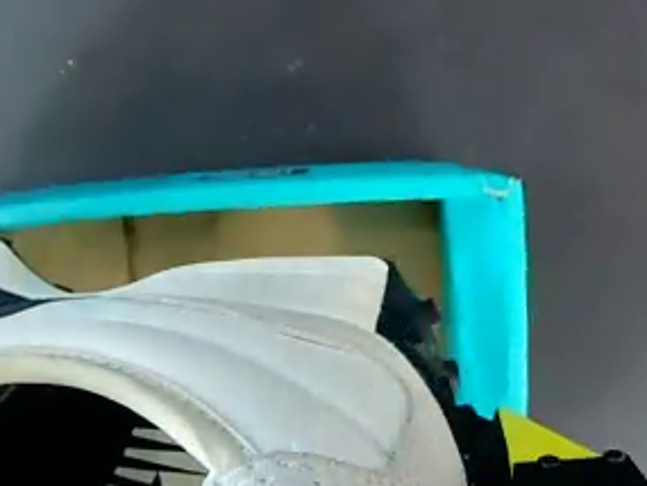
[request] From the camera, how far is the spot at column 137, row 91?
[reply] ~30 cm.
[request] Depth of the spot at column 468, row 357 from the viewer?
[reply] ~25 cm.
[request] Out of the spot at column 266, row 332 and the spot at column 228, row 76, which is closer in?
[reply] The spot at column 266, row 332.
